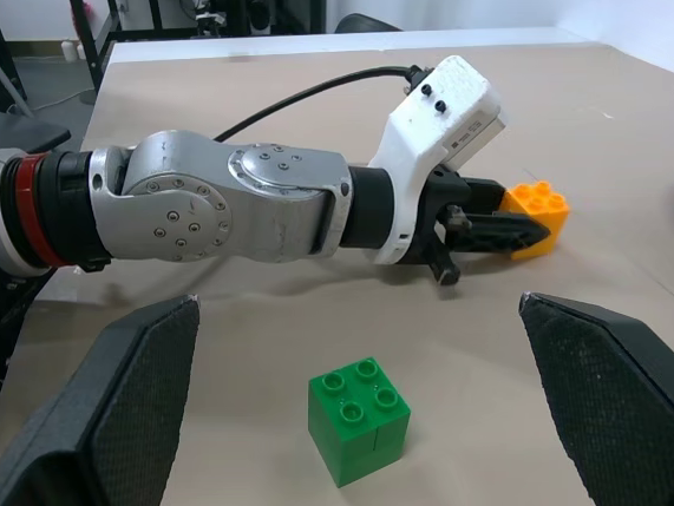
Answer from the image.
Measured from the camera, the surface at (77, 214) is 8.5 in away.
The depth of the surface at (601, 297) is 11.7 in.
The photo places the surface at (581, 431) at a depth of 3.2 in.
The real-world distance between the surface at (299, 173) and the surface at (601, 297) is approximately 8.1 in.
